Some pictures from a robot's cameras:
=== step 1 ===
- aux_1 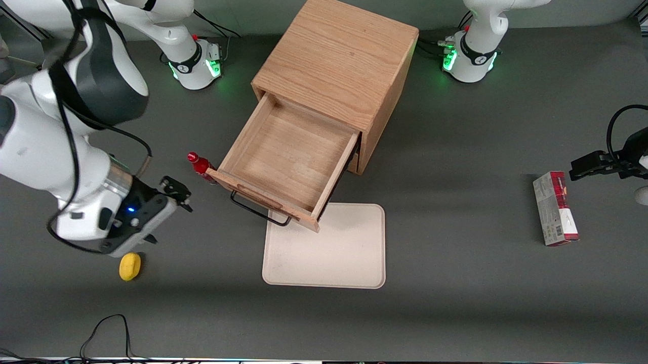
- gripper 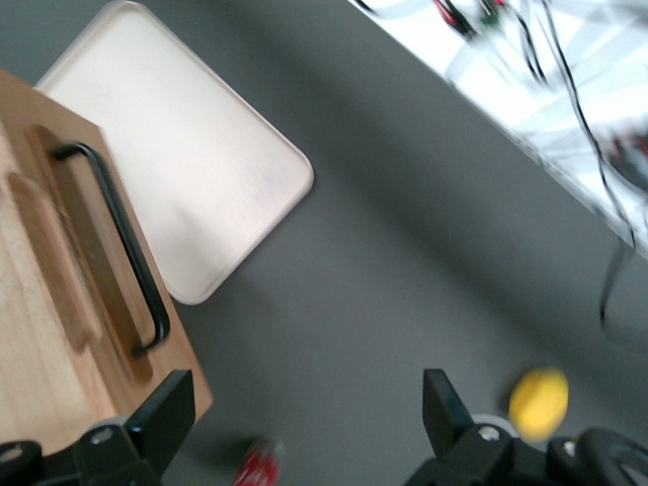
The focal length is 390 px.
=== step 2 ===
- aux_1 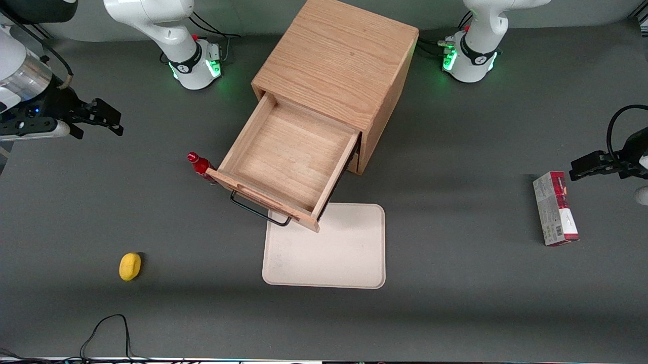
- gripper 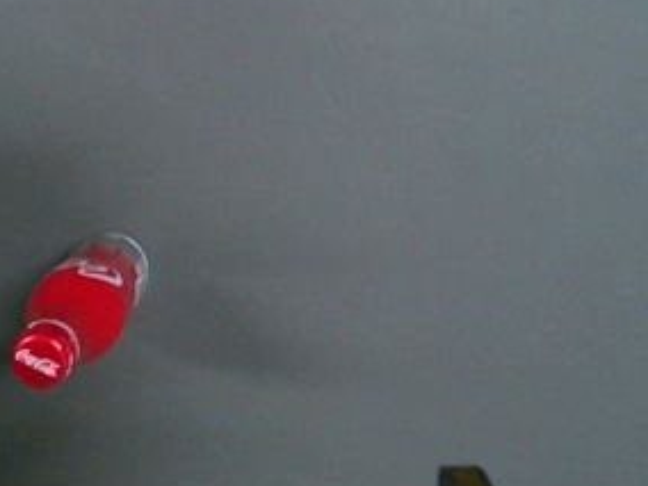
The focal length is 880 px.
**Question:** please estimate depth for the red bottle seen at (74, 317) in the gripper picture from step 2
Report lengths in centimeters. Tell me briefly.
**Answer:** 43.4 centimeters from the camera.

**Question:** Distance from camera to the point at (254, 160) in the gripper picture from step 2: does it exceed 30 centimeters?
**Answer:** Yes

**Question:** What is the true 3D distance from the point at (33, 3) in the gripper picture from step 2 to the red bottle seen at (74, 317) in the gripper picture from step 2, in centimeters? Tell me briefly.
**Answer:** Just about 23.2 centimeters.

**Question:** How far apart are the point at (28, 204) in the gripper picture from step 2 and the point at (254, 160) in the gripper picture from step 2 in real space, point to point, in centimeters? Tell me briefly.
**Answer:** The distance is about 15.3 centimeters.

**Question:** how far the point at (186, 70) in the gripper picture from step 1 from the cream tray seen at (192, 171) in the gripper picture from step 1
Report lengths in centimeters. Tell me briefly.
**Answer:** About 14.9 centimeters, straight-line.

